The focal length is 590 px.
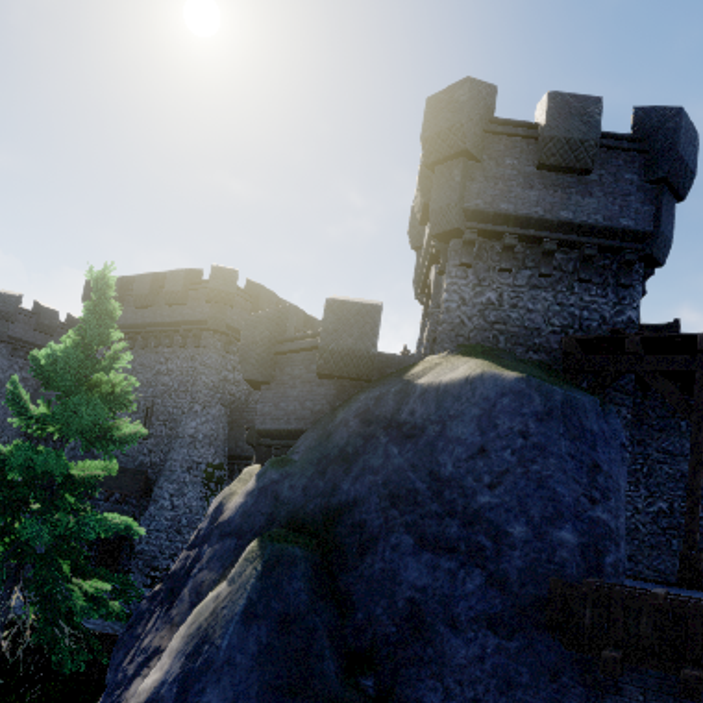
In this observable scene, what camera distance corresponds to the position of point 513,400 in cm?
1106

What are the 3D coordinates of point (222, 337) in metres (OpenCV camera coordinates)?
(-6.61, -0.55, 31.00)

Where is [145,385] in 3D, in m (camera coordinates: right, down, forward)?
(-11.12, 2.00, 32.16)

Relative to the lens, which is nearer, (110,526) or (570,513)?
(570,513)

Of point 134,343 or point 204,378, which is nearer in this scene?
point 204,378

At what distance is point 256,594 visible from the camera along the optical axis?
9.23 m

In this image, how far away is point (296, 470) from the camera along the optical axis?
12280 millimetres

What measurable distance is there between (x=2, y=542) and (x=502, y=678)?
11.7 metres

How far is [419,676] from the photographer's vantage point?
27.7 ft

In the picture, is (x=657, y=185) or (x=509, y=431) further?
(x=657, y=185)

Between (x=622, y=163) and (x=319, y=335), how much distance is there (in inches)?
344

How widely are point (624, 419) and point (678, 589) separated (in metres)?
4.78

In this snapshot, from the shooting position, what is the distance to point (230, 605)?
9275 mm

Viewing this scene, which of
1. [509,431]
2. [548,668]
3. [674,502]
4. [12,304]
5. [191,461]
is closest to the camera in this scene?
[548,668]

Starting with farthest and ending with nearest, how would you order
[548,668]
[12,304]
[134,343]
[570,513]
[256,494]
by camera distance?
1. [12,304]
2. [134,343]
3. [256,494]
4. [570,513]
5. [548,668]

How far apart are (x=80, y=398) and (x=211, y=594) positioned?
6021 mm

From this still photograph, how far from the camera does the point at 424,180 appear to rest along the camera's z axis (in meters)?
18.1

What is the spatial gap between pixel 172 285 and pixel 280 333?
663 inches

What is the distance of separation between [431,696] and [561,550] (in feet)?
10.3

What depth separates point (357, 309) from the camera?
47.2 feet

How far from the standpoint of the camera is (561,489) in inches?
392

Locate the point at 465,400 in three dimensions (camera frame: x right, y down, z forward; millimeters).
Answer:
(2229, 1004, 11528)

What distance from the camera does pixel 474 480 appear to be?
10249 millimetres
